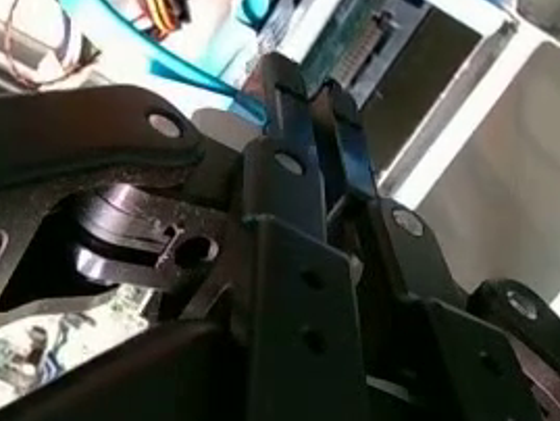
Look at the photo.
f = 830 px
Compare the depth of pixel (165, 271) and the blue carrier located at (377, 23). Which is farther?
The blue carrier located at (377, 23) is further away.
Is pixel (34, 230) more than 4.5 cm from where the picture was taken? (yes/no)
yes
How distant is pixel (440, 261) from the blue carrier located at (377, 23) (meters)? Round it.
Roughly 0.06 m in a straight line.
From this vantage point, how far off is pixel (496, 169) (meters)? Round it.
0.28 m, roughly.
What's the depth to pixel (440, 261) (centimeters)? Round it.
About 12 cm.
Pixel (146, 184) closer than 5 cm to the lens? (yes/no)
no
